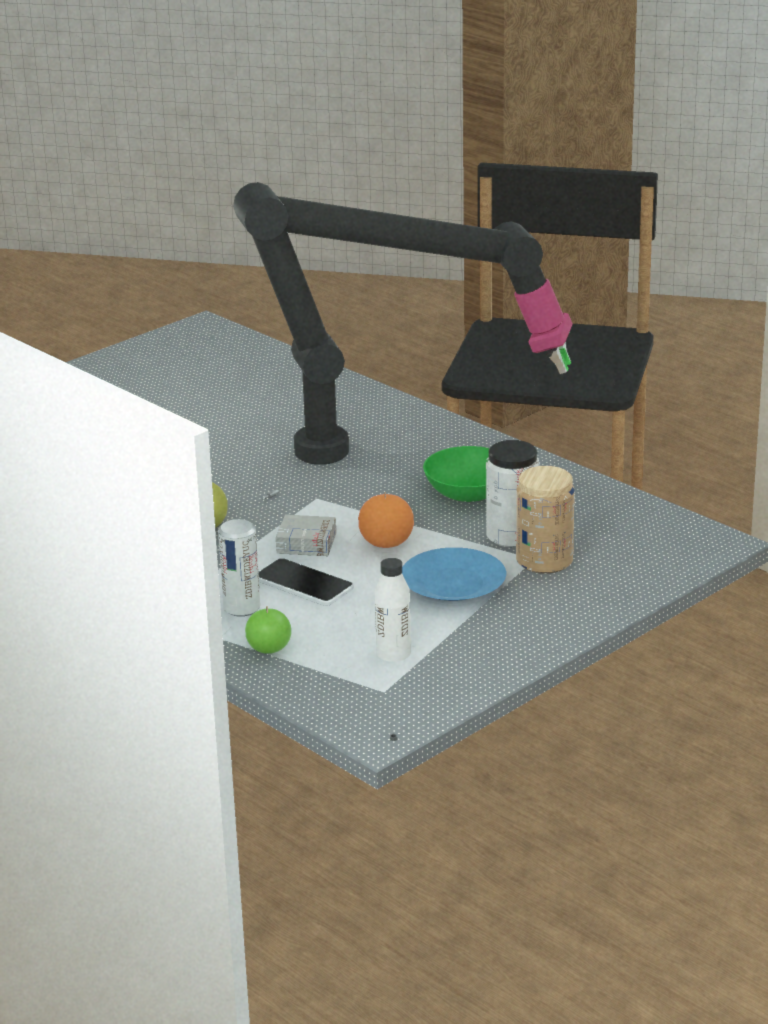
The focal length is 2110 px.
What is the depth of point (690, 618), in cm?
475.4
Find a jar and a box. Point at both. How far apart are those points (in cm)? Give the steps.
Jar: pixel (545, 519), depth ~ 306.2 cm
Box: pixel (306, 535), depth ~ 317.2 cm
Gap in the image plane ~ 35.1 cm
Depth gap = 317.2 - 306.2 = 11.0 cm
Straight-line distance = sqrt(gap in the image plane**2 + depth gap**2) = sqrt(35.1**2 + 11.0**2) = 36.8 cm
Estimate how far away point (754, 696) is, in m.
4.47
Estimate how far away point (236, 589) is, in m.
3.00
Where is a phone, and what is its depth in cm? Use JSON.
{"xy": [304, 582], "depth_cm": 308.9}
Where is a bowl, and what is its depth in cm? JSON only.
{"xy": [458, 472], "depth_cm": 338.0}
